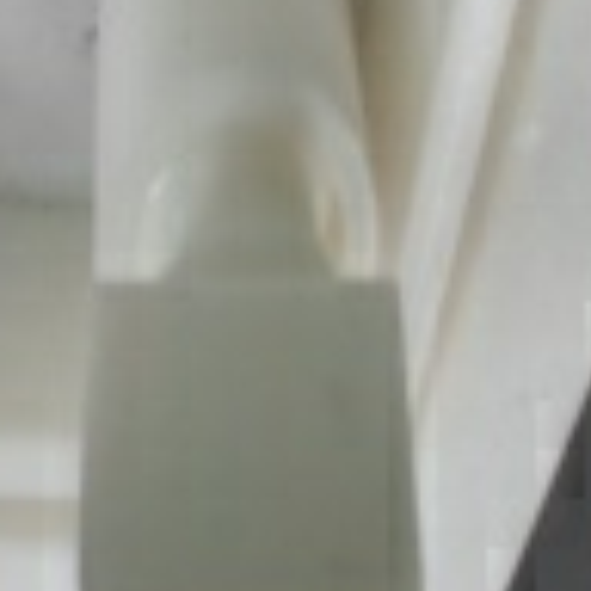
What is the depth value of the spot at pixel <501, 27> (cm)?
10.8
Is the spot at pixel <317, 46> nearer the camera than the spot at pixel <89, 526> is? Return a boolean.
False
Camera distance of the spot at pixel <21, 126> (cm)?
13.9
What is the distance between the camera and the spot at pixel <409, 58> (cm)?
12.0
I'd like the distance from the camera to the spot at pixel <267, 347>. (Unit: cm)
9.8
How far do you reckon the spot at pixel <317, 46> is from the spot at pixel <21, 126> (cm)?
4.7
